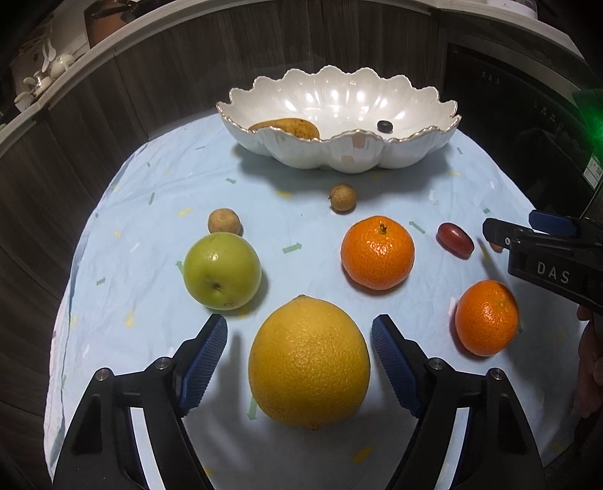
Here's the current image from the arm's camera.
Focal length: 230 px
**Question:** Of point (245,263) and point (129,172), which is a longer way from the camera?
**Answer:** point (129,172)

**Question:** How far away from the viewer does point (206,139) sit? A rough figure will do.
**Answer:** 30 centimeters

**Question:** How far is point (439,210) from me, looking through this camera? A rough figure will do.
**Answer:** 18 centimeters

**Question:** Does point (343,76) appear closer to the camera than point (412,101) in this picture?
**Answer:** no

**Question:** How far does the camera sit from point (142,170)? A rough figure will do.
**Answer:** 27 centimeters

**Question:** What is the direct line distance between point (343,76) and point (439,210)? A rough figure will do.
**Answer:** 28 centimeters

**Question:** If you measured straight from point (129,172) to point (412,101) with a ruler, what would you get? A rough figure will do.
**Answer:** 44 centimeters

